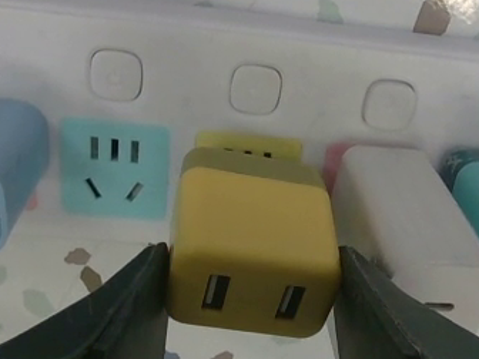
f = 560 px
(1) I'd like to know the width of the yellow plug located at (254, 254).
Solution: Approximately 0.039 metres
(2) Depth of the white power strip located at (358, 84) from the viewer?
Solution: Approximately 0.171 metres
(3) Say how far the white power strip located at (358, 84) is from the yellow plug located at (254, 254).
Solution: Approximately 0.070 metres
